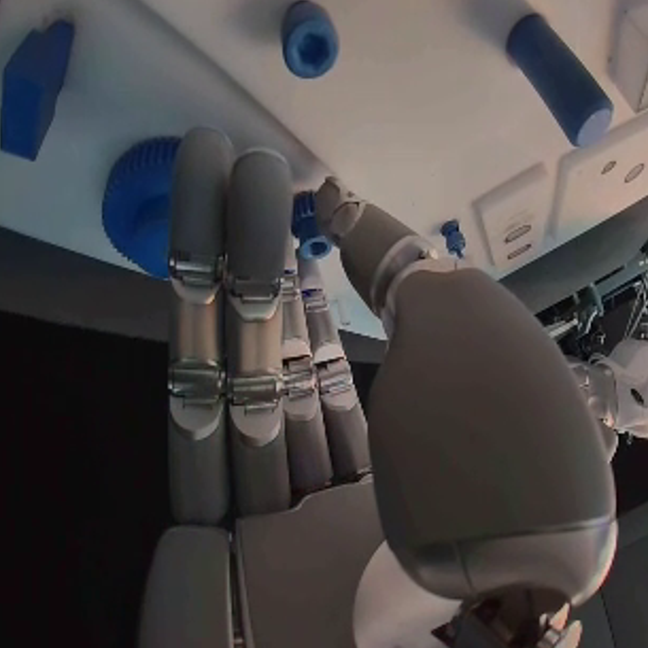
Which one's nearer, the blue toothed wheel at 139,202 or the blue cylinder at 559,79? That's the blue cylinder.
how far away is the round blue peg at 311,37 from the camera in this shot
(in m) Maybe 0.052 meters.
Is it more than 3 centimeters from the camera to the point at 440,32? Yep.
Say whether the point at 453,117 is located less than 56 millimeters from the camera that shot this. Nope.
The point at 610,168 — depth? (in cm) I'd say 12.6 centimeters.
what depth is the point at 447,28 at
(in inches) 2.5 inches.
